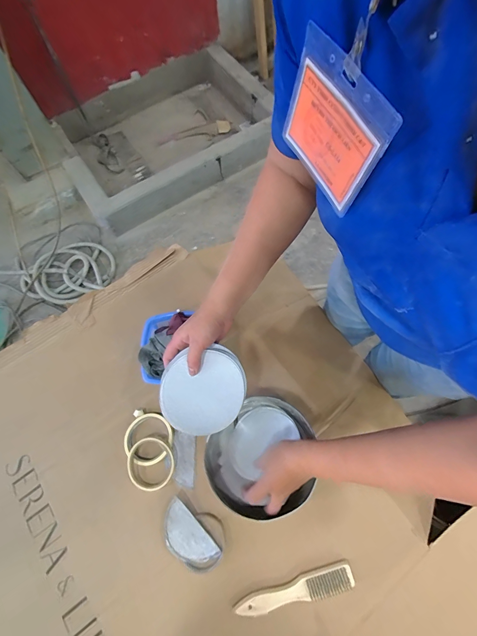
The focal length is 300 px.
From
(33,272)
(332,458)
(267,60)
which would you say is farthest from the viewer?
(267,60)

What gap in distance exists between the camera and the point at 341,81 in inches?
7.65

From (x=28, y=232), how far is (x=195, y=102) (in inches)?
45.72

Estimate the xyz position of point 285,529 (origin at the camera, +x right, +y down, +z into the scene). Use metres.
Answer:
(0.083, 0.371, 0.522)

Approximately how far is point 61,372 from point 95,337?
0.331 feet

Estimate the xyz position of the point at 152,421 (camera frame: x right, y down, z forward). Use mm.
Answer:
(-171, 204, 588)

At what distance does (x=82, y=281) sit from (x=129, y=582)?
1.22 metres

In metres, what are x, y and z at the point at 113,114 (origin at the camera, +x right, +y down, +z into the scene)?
(-0.686, -1.115, 1.629)

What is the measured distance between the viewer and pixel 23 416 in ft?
2.00

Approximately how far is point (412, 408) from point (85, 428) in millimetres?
1164

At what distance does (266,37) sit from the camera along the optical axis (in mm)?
1676

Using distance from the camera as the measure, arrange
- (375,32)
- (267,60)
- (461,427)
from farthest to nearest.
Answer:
(267,60) > (461,427) > (375,32)

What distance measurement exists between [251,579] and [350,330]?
1.834ft

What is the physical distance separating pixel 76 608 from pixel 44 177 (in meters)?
1.67

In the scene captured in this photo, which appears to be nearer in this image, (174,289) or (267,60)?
(174,289)

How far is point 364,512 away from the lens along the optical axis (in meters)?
0.54

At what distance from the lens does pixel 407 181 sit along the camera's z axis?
19.8cm

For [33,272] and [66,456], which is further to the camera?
[33,272]

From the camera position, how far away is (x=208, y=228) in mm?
1479

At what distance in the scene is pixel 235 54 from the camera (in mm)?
1767

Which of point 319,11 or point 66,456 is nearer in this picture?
point 319,11

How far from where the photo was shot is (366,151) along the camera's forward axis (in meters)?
0.20

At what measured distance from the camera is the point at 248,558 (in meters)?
0.51
